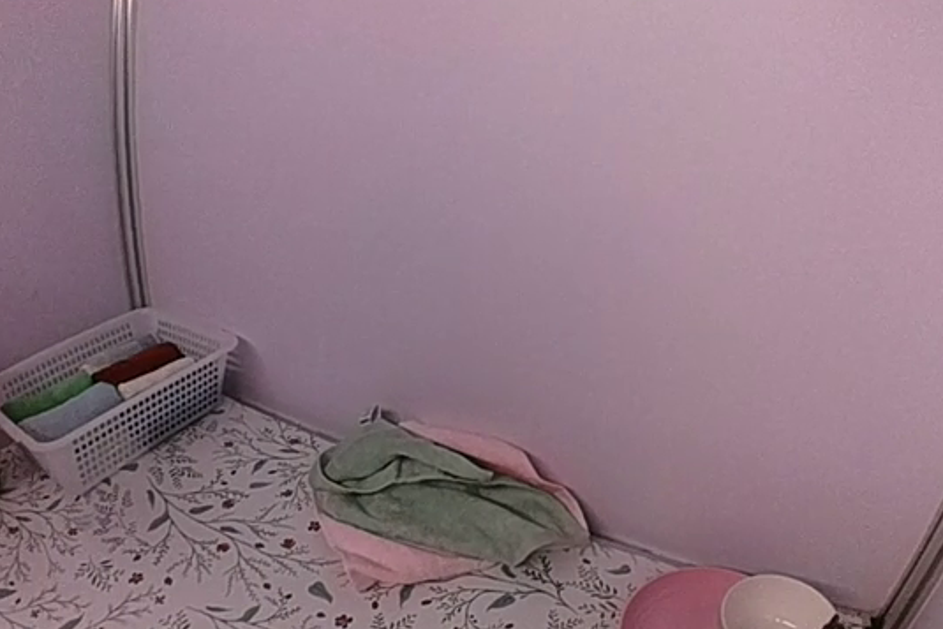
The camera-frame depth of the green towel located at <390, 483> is 25in.
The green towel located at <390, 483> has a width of 4in.
